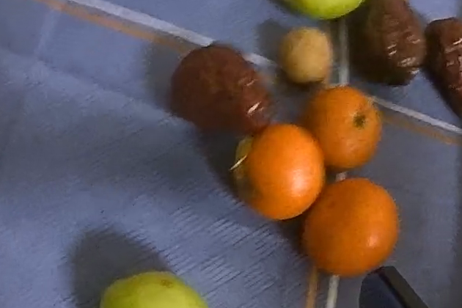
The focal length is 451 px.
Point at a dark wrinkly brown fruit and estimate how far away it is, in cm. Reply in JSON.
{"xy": [221, 91], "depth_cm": 16.1}
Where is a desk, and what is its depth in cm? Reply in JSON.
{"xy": [14, 28], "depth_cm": 18.8}
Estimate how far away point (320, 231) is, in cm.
15.5
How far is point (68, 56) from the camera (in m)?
0.19
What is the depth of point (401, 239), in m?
0.18
